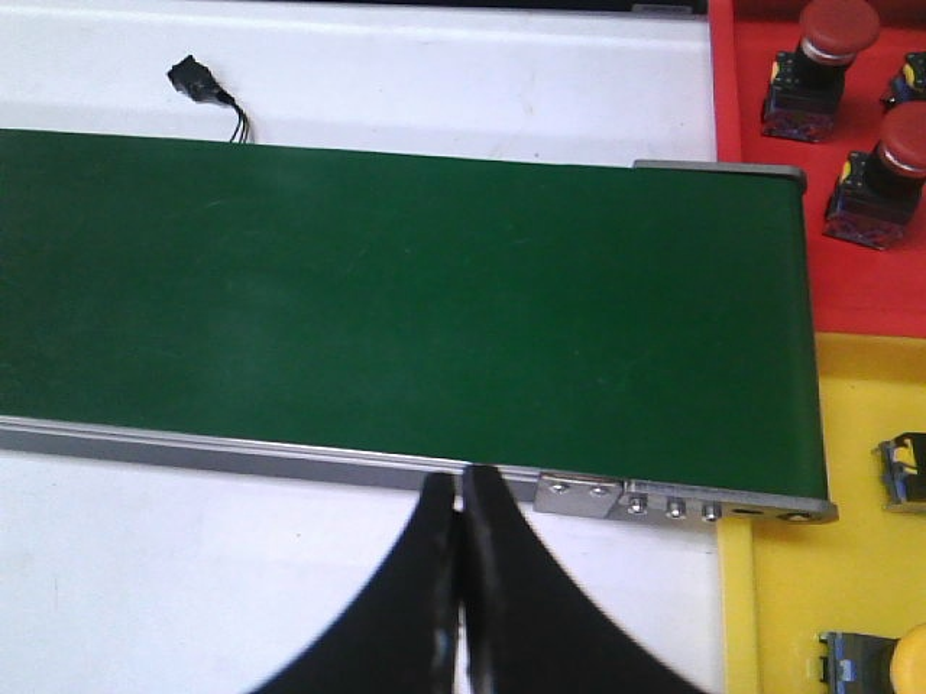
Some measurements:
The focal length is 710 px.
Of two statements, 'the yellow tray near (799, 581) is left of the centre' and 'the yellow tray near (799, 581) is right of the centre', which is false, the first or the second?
the first
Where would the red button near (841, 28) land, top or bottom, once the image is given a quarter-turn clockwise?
bottom
